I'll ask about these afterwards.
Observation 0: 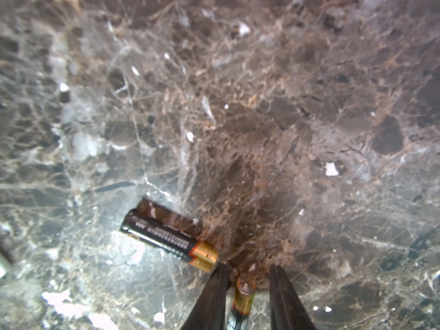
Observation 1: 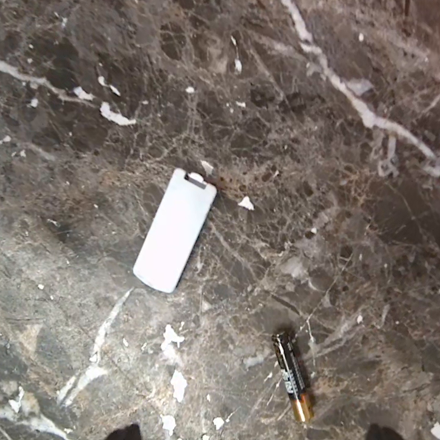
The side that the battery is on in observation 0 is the left.
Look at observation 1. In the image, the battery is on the right.
